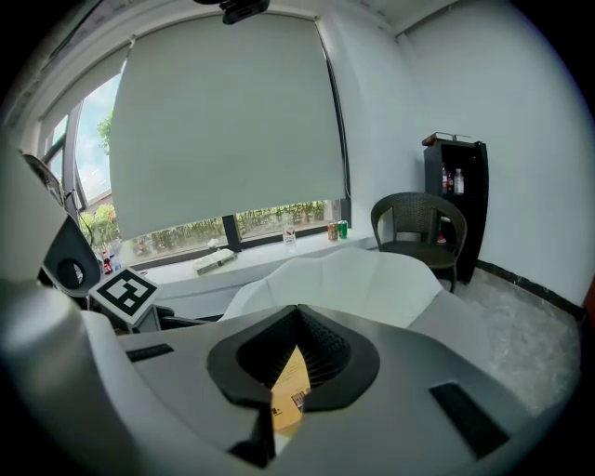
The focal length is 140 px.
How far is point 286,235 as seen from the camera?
2.532 ft

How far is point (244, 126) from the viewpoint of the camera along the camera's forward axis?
723 mm

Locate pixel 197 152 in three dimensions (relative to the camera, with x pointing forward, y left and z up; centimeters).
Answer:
(68.0, 61.1, 52.3)

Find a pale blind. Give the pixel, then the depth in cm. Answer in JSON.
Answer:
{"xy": [223, 122], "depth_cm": 67.4}

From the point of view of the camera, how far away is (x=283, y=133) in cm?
80.3

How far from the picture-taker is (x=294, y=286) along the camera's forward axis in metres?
0.57

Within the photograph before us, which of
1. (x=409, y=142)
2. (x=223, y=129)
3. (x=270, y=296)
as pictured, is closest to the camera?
(x=270, y=296)

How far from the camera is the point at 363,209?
3.066ft

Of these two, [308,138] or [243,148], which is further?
[308,138]

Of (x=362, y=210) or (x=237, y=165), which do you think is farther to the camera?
(x=362, y=210)

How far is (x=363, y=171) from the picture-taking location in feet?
2.81

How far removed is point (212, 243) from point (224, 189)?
381 mm

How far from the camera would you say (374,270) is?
0.49 m

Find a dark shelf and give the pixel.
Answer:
(455, 201)

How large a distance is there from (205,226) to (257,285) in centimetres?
62.4

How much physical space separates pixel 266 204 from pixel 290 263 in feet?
1.45

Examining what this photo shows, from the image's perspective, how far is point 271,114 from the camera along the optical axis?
74.5 cm

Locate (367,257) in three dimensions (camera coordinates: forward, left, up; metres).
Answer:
(0.524, -0.283, -0.081)

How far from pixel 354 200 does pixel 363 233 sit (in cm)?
26.5
